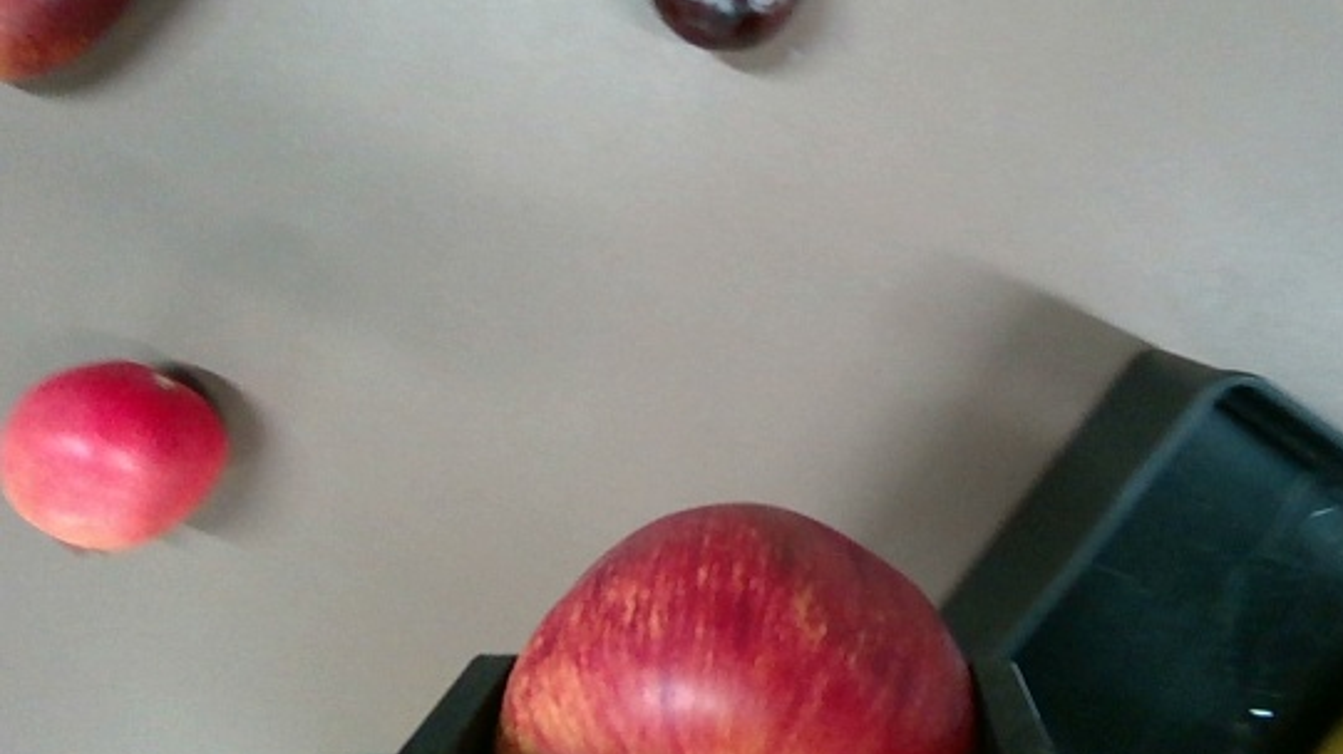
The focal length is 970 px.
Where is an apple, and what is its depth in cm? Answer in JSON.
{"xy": [738, 725], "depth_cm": 12.1}
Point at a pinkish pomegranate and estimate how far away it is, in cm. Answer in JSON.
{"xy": [110, 455], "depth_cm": 38.5}
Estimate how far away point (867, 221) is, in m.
0.41
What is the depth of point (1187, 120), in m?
0.39
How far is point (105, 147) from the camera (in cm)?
42.0
